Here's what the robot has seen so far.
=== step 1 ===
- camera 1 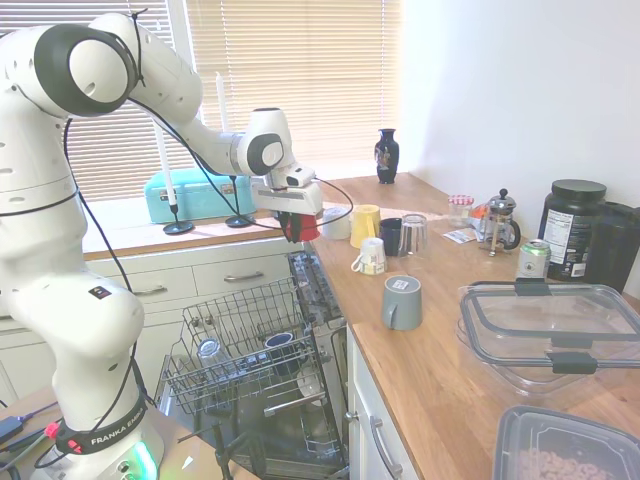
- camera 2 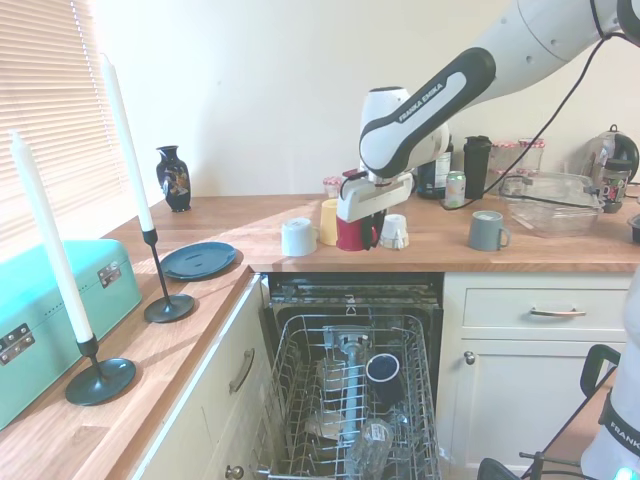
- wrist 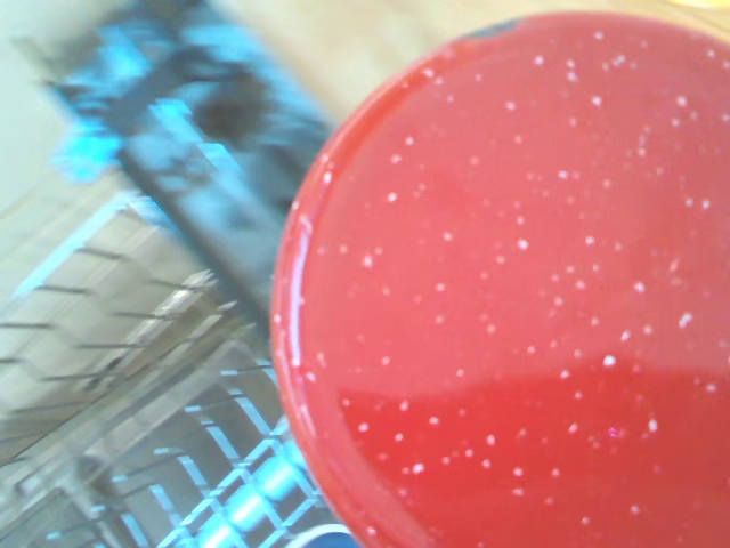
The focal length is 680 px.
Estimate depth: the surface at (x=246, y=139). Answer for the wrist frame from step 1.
32.6 centimeters
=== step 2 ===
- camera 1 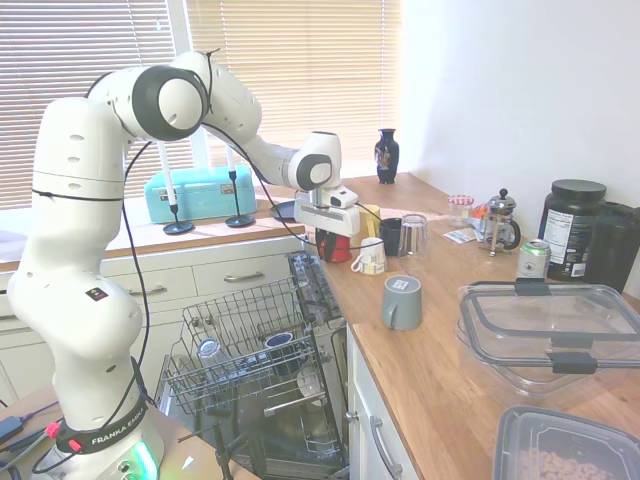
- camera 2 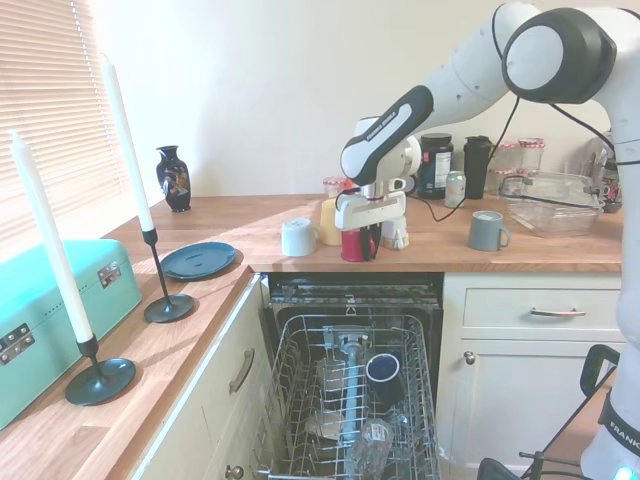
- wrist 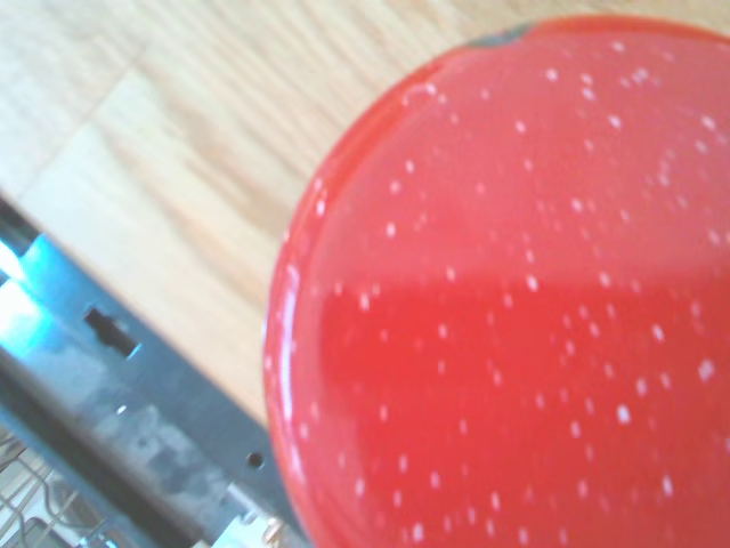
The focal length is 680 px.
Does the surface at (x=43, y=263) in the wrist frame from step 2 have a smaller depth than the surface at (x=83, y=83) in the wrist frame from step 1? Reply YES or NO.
YES
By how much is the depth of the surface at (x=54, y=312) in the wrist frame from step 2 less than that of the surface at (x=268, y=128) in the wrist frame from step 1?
8.4 centimeters
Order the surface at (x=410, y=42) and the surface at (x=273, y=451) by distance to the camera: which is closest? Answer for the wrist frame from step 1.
the surface at (x=410, y=42)
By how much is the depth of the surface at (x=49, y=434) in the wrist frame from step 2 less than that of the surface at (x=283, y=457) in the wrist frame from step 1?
27.9 centimeters
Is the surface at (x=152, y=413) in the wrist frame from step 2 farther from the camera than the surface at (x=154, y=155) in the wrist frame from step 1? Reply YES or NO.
NO
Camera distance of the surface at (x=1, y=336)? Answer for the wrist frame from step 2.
24.3 centimeters
